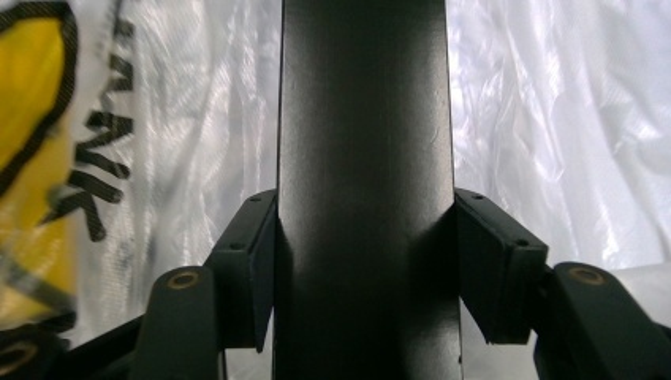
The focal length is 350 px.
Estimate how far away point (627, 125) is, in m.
0.180
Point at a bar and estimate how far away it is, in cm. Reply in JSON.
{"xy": [364, 119], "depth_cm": 9.0}
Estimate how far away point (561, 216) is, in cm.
17.0
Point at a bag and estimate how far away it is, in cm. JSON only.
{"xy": [554, 119], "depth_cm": 17.4}
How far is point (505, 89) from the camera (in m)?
0.172
